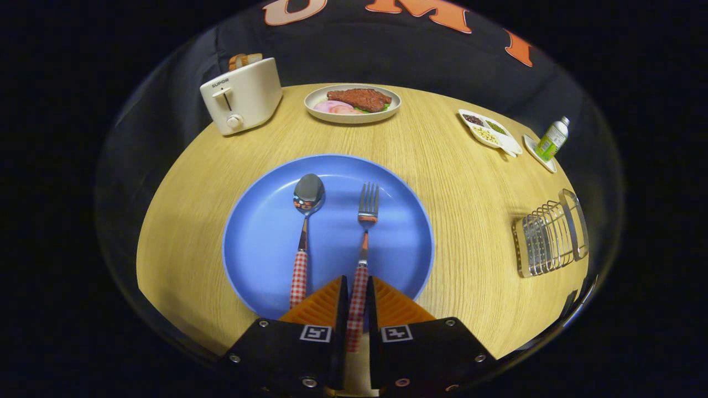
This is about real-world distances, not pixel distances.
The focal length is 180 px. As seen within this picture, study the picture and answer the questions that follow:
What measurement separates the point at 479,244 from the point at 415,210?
0.103 metres

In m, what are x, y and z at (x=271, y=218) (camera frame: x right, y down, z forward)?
(-0.097, 0.016, 0.186)

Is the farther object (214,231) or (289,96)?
(289,96)

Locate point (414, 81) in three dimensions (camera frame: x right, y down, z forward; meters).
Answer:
(0.200, -0.511, 0.473)

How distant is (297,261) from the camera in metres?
0.150

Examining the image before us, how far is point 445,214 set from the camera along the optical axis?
203 mm

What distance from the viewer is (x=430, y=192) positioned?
22.0 centimetres

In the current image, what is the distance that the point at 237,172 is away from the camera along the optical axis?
23.5cm

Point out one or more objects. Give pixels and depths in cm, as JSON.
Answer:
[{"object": "fork", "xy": [365, 232], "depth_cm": 18.1}, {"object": "toaster", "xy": [242, 95], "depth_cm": 21.0}, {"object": "spoon", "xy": [305, 221], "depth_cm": 18.4}, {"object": "wooden table", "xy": [453, 182], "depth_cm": 23.1}, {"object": "blue plate", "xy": [265, 243], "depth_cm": 17.0}, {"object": "divided condiment dish", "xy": [489, 130], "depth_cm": 29.9}]

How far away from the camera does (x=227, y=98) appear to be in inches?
7.78

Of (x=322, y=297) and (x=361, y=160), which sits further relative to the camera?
(x=361, y=160)

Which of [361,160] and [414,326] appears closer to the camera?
[414,326]

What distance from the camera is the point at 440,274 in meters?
0.165

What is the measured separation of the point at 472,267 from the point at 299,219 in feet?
0.678

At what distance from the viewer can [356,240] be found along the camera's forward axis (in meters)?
0.179

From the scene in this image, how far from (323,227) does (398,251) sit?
0.082m

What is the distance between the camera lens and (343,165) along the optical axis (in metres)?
0.213

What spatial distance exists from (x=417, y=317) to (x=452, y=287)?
10.5cm
